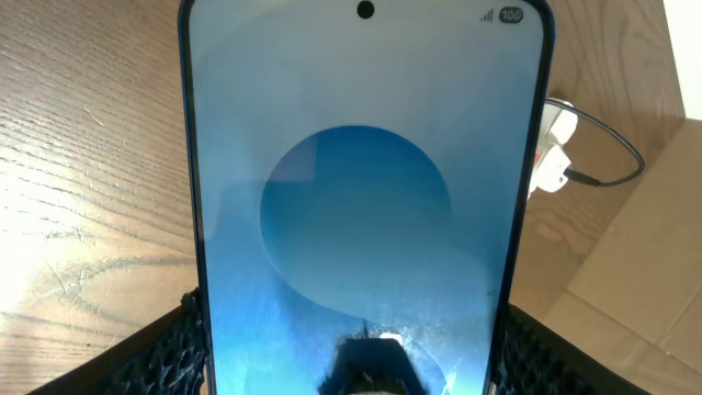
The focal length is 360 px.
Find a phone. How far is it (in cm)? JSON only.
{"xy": [364, 102], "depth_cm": 7.2}
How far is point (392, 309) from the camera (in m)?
0.09
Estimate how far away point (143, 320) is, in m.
0.29
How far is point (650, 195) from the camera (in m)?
0.69
